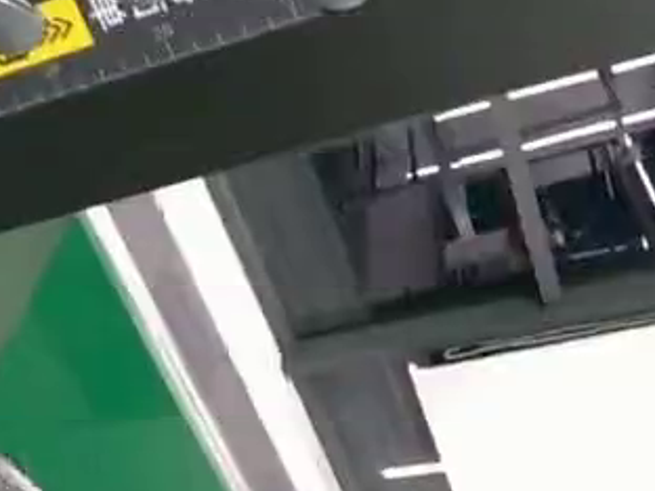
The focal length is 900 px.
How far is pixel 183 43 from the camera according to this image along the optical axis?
0.331 meters

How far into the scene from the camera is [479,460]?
10.418 feet

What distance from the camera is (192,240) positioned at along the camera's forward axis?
3122mm

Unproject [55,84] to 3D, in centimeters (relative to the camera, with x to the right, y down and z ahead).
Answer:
(-10.8, -6.4, 34.3)

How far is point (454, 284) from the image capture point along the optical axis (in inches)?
127.85

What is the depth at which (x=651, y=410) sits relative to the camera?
3006mm

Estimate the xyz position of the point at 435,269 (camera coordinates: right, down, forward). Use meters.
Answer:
(0.351, 0.082, 3.232)

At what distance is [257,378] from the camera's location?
3.369 m

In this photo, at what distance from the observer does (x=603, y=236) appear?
3.054 m

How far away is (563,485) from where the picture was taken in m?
3.171

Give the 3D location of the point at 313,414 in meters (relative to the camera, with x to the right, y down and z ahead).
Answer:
(-0.071, 0.652, 3.542)

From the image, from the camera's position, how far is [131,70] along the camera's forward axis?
13.33 inches
